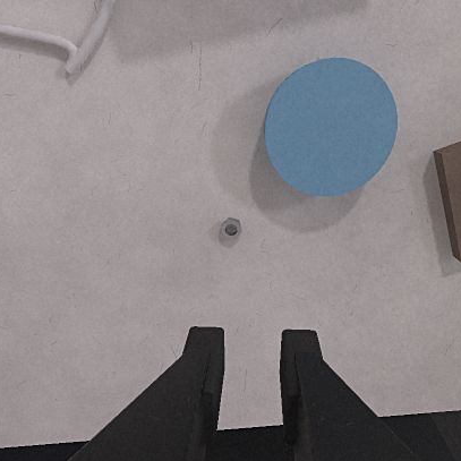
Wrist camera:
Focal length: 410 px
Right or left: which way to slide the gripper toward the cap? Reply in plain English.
To reach the cap, the hand has to go right.
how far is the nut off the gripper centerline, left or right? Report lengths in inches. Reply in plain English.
The left-right offset of the nut with respect to the end effector is 0.6 in to the left.
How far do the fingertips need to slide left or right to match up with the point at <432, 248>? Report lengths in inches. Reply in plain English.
Measured sideways from the fingers, the position of the point at <432, 248> is 3.7 in to the right.
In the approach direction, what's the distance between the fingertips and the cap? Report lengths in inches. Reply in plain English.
The forward distance from the fingertips along the gripper's axis to the cap is 3.5 in.
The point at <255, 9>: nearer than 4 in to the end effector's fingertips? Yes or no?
no
